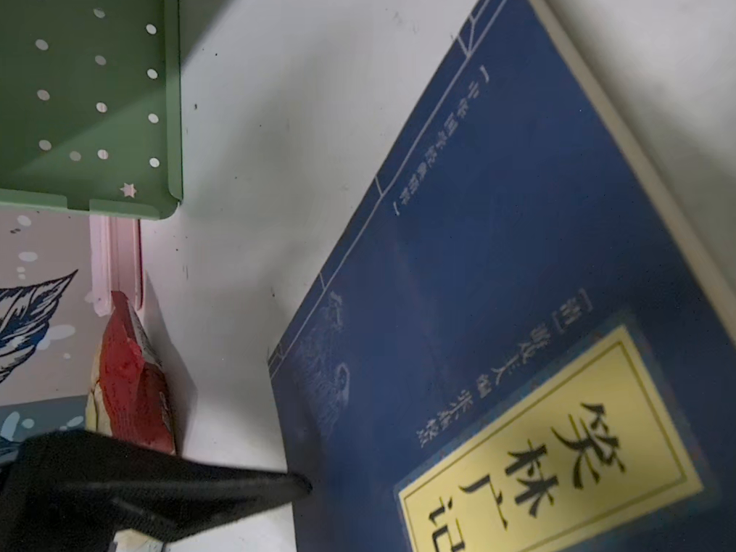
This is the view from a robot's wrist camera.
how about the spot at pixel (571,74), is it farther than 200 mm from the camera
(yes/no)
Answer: no
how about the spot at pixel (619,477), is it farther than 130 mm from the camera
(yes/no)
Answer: no
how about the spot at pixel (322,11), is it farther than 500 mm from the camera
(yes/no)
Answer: no
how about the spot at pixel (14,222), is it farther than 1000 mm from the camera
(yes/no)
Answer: no
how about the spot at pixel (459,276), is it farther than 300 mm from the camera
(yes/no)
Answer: no
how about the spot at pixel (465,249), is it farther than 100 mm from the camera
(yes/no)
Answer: yes
